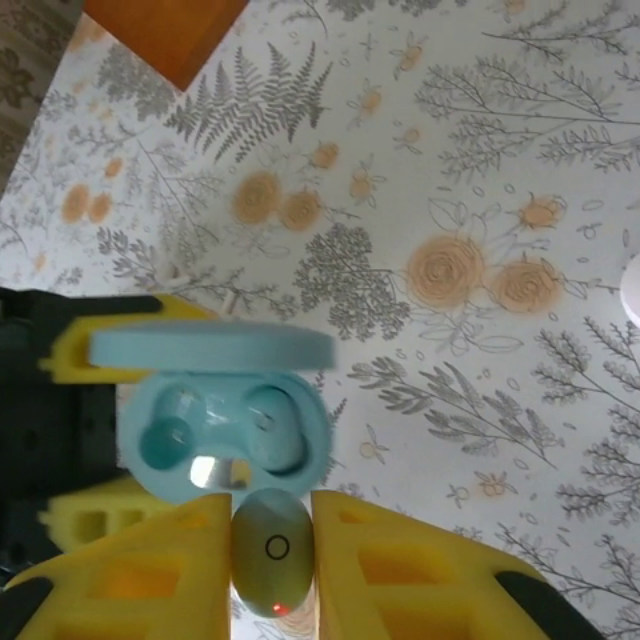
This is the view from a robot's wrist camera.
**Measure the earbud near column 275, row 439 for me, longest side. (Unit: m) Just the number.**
0.02

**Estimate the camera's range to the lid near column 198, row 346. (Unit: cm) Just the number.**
11

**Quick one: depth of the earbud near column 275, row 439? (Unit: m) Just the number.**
0.13

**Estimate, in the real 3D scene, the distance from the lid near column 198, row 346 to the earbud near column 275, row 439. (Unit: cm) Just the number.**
4

